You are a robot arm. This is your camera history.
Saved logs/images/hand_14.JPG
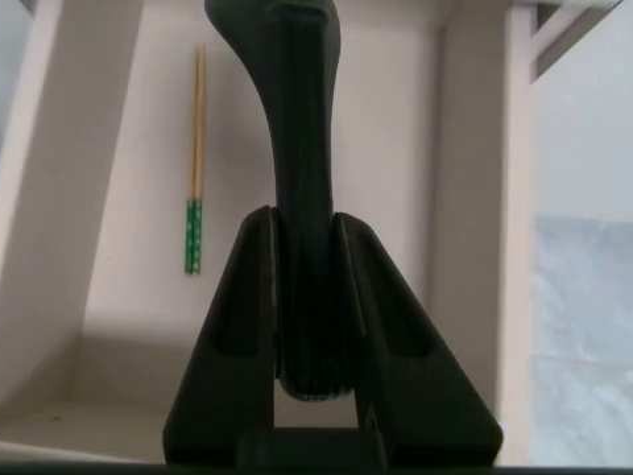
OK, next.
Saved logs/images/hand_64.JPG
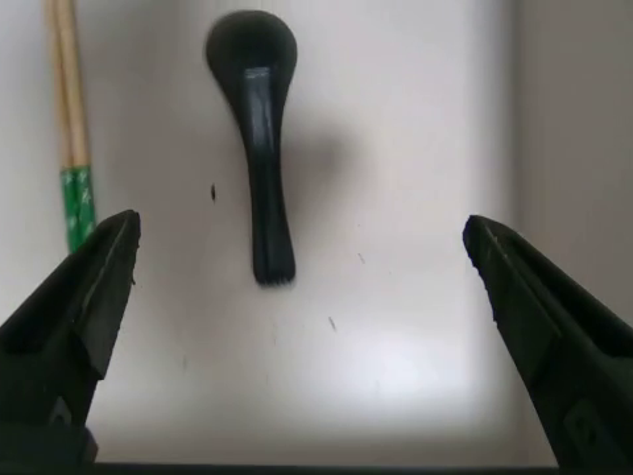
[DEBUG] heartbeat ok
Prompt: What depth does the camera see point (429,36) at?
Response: approx. 25.7 centimetres

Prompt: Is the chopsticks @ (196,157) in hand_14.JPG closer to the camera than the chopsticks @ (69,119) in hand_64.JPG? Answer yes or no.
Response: no

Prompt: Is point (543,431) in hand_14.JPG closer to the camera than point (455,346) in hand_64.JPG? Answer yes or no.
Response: no

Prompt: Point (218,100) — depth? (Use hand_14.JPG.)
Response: approx. 44.3 centimetres

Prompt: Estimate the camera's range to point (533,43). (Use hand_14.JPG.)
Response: approx. 33.2 centimetres

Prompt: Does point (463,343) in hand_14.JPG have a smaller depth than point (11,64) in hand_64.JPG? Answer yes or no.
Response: no

